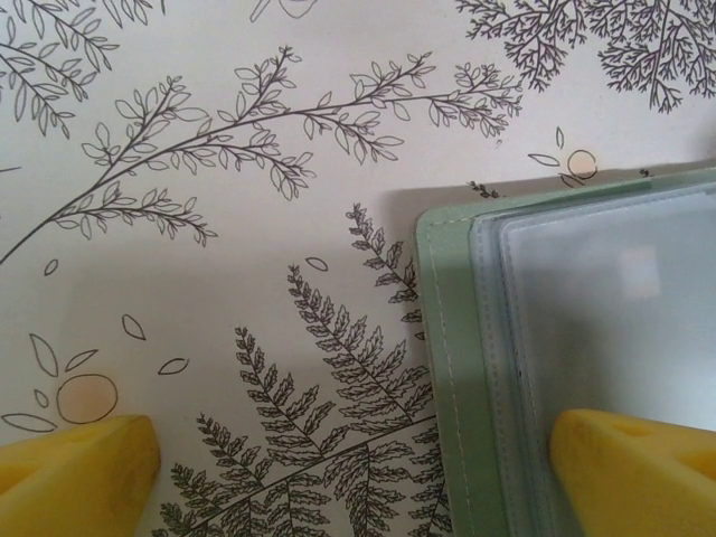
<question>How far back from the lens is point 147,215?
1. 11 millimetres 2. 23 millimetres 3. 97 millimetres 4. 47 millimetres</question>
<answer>3</answer>
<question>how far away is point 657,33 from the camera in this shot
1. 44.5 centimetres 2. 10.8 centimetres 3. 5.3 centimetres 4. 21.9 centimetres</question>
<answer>2</answer>
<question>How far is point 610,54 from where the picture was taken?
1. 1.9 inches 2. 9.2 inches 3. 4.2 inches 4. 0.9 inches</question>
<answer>3</answer>
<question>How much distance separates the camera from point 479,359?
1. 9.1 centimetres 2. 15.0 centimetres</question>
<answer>1</answer>
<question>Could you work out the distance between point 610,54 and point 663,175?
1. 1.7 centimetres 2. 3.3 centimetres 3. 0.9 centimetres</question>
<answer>2</answer>
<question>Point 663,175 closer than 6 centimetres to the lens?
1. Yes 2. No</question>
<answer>2</answer>
